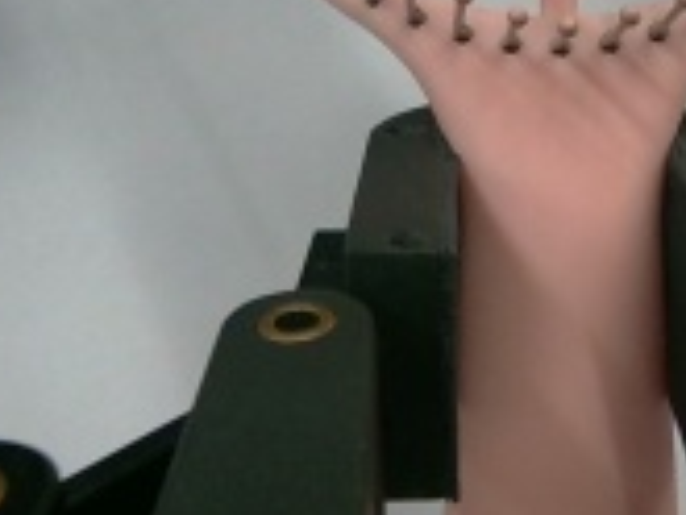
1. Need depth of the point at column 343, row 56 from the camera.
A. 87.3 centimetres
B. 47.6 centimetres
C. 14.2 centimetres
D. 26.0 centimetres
D
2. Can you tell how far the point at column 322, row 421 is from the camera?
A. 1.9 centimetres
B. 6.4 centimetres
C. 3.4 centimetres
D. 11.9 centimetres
B
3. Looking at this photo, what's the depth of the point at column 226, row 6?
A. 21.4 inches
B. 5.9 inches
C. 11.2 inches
C
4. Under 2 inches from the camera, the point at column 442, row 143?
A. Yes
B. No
B
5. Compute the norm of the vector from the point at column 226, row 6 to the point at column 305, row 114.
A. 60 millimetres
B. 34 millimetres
A
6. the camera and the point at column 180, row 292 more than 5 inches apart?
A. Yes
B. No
A
